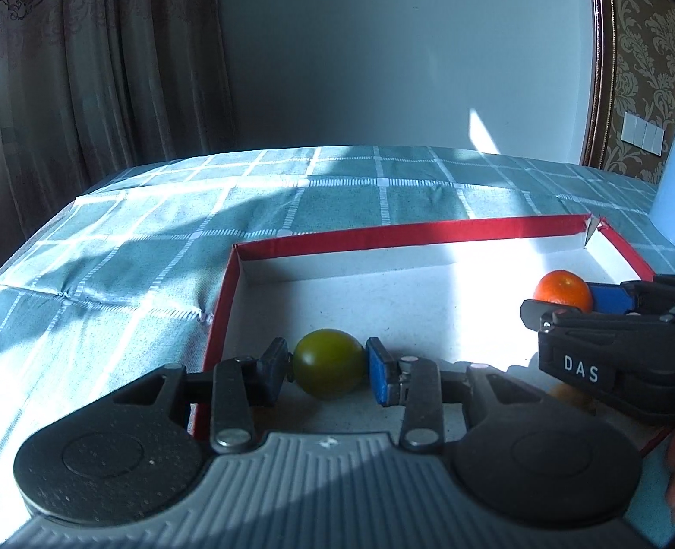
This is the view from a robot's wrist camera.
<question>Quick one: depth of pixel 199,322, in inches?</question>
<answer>The estimated depth of pixel 199,322 from the camera is 7.9 in.</answer>
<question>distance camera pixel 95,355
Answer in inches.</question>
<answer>Pixel 95,355 sits 6.8 in from the camera.</answer>
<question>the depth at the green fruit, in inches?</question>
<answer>In camera coordinates, the green fruit has a depth of 5.2 in.</answer>
